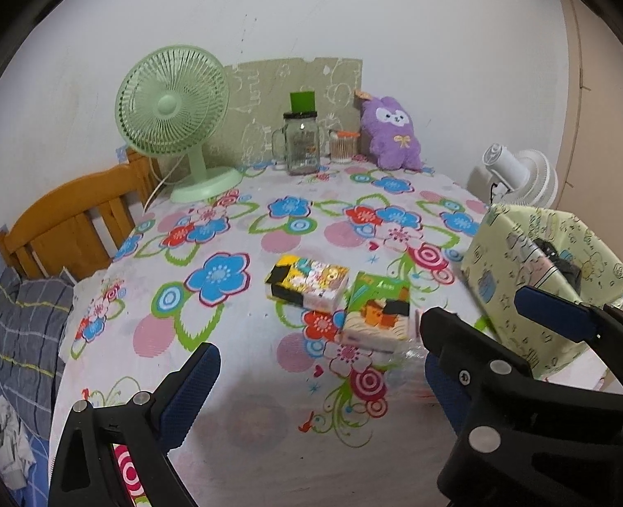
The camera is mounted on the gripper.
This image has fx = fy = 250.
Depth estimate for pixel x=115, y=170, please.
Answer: It's about 500mm away.
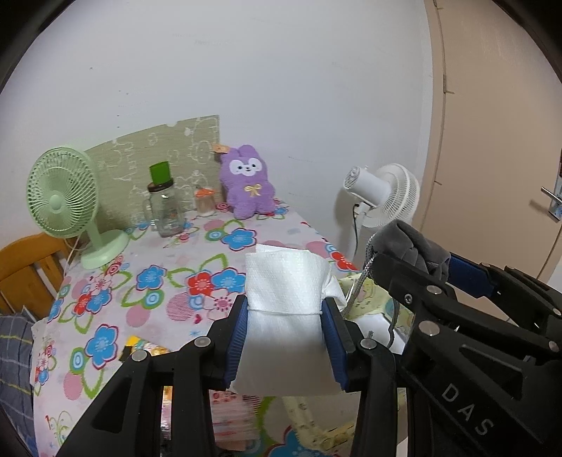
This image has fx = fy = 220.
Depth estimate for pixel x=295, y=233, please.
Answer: It's about 507mm away.
